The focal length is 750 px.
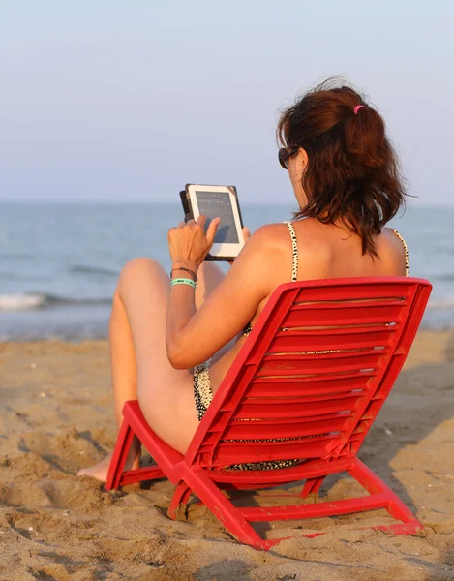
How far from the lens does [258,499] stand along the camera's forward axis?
333 cm

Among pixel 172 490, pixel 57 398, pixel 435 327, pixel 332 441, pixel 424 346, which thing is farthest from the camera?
pixel 435 327

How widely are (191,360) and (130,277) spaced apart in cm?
89

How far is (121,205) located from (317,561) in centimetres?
5380

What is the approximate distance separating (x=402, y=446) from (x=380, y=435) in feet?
0.73

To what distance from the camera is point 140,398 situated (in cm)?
290

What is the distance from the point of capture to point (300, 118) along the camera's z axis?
2318 millimetres

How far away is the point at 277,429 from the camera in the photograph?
2.62 meters

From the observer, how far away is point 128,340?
324 centimetres

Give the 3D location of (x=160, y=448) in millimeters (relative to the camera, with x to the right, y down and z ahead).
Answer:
(-246, 582, 2764)

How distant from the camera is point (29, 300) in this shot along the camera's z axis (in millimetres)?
12211

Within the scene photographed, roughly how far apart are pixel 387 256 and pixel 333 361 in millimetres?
400

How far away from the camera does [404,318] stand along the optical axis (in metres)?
2.48

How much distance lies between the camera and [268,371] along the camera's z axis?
2.40 meters

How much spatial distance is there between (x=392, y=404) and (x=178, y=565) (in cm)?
290

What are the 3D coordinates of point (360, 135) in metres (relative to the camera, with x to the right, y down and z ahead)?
(0.40, -0.46, 2.24)

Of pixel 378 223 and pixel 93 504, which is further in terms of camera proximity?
pixel 93 504

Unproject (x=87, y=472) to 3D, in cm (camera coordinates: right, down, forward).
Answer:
(-62, 81, 336)

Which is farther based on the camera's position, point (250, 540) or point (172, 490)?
point (172, 490)

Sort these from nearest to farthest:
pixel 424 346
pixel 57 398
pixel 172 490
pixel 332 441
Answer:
pixel 332 441 < pixel 172 490 < pixel 57 398 < pixel 424 346

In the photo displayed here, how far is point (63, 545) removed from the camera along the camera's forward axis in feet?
8.31

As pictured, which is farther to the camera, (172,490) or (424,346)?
(424,346)

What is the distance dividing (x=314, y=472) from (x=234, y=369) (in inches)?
27.2
